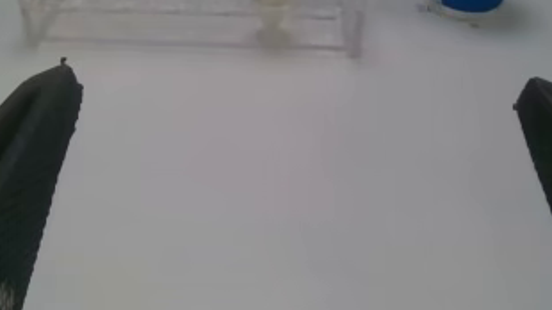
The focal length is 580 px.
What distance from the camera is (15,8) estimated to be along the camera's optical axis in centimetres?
43.7

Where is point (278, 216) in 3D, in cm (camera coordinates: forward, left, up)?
(30.3, -0.1, -3.1)

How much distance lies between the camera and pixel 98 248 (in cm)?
28.2

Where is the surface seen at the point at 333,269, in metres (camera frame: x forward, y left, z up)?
(0.281, -0.027, -0.054)

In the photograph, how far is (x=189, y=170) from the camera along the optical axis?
0.32 metres

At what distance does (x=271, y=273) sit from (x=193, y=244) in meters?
0.04

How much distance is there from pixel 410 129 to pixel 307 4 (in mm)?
116

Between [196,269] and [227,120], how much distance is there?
0.355 ft

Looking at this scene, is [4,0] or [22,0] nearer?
[22,0]

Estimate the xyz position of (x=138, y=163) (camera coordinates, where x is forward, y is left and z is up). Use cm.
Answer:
(32.4, 7.8, -0.4)

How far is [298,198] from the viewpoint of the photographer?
0.31m

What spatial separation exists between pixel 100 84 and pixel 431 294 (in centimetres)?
23.8

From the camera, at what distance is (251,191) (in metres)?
0.31

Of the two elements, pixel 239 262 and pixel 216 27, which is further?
pixel 216 27

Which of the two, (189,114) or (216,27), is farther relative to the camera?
(216,27)

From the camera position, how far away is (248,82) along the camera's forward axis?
38.1 centimetres

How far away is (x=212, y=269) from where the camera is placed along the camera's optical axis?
27.7 centimetres

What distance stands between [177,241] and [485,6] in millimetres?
308

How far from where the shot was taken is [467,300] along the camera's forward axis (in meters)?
0.27

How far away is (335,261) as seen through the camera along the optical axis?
28.5 centimetres

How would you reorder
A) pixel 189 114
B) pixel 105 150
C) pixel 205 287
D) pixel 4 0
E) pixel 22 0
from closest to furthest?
1. pixel 205 287
2. pixel 105 150
3. pixel 189 114
4. pixel 22 0
5. pixel 4 0

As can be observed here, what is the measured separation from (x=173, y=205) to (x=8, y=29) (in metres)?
0.22

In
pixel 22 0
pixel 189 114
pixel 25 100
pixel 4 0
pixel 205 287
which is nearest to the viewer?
pixel 25 100
